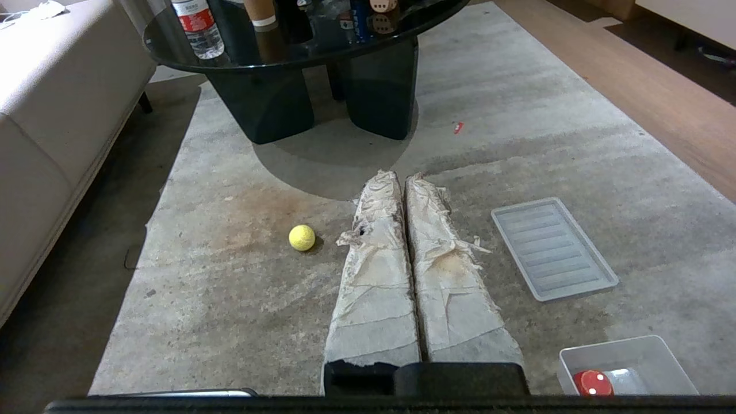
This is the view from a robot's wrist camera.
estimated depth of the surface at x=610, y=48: 1500 millimeters
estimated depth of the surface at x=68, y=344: 870 millimeters
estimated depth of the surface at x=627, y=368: 677 millimeters
